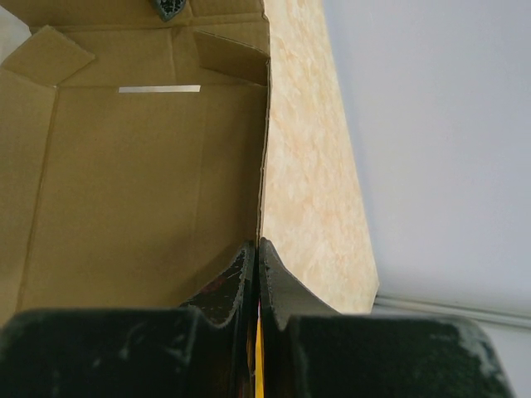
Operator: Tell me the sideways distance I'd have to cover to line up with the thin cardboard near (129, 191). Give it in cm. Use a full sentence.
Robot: Centering the tool tip on the thin cardboard near (129, 191) calls for a sideways translation of 7.0 cm left.
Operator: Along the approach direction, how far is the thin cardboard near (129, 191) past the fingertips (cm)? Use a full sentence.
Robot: The approach-axis offset between the TCP and the thin cardboard near (129, 191) is 3.7 cm.
